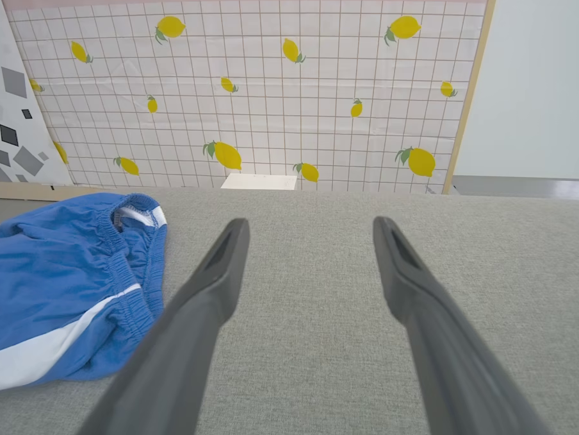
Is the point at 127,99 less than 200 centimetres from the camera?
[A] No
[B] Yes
[B] Yes
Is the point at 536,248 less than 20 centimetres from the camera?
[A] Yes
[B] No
[B] No
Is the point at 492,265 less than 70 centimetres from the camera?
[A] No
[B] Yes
[B] Yes
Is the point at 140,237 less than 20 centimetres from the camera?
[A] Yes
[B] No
[B] No
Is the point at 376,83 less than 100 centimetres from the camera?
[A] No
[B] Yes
[B] Yes
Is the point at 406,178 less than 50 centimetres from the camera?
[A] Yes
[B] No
[B] No
